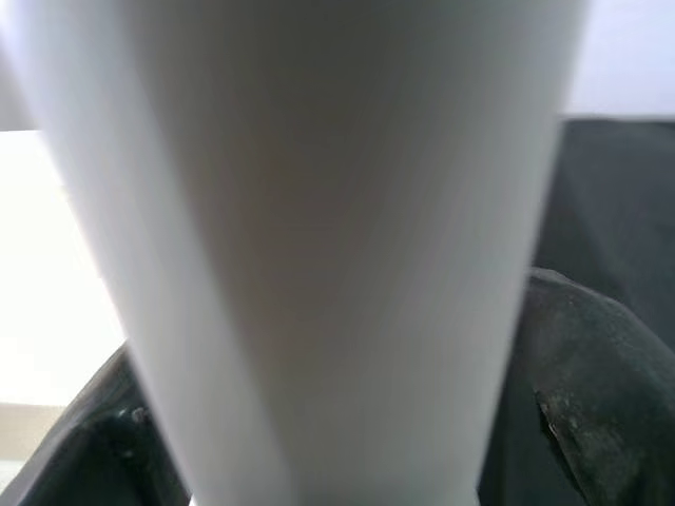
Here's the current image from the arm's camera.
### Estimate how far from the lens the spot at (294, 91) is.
6.6 cm

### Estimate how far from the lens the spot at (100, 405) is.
6.4 cm

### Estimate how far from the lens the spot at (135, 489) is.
6.2 cm

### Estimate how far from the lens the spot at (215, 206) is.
8.0 cm

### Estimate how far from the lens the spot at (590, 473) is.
6.1 cm

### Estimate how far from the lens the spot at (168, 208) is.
7.6 cm

